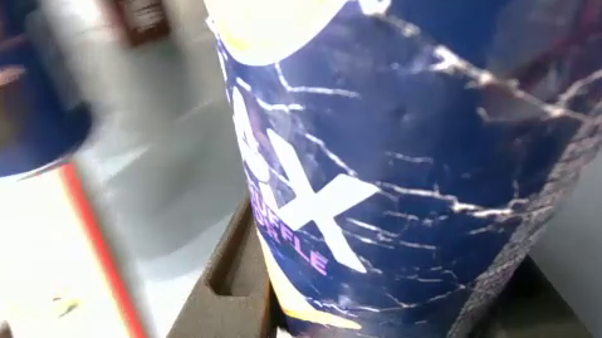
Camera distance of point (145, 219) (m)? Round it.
0.24m
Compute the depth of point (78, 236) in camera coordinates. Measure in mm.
239mm
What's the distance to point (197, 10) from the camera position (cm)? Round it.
37cm
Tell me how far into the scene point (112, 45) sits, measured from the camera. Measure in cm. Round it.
34cm
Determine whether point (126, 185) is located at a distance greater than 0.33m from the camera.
no
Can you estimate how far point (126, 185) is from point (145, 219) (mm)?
29mm
